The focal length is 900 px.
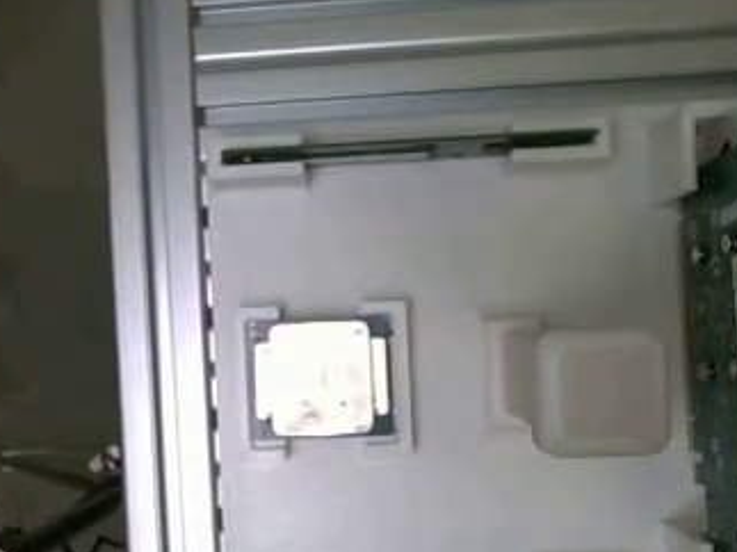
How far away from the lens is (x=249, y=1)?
365mm

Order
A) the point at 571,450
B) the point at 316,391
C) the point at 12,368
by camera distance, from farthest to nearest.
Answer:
the point at 12,368 > the point at 316,391 > the point at 571,450

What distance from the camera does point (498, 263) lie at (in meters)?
0.344

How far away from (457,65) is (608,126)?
67mm

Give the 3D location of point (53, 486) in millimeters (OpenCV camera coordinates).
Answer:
(-429, 287, 1185)

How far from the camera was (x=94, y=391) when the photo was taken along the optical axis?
1191 millimetres

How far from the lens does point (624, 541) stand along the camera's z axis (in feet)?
1.106

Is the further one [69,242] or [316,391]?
[69,242]

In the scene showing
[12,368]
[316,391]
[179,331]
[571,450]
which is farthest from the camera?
[12,368]

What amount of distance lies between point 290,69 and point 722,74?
0.547ft

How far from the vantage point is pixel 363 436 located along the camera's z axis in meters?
0.331

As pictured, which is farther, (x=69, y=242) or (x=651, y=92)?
(x=69, y=242)

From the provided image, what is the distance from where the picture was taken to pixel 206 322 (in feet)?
1.163

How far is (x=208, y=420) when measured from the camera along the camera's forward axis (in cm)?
35.0

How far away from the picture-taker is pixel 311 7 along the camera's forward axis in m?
0.364

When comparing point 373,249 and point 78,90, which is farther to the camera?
point 78,90

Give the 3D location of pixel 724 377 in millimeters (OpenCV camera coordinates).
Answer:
(119, 34, 304)

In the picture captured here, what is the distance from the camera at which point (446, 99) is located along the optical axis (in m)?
0.360

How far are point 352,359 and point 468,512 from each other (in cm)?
7.4

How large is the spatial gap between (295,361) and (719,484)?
155 mm

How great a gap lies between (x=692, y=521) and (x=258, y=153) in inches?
8.34

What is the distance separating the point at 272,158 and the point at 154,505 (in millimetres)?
144

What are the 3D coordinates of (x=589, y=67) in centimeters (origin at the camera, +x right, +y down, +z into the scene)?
(8.5, -8.0, 35.9)
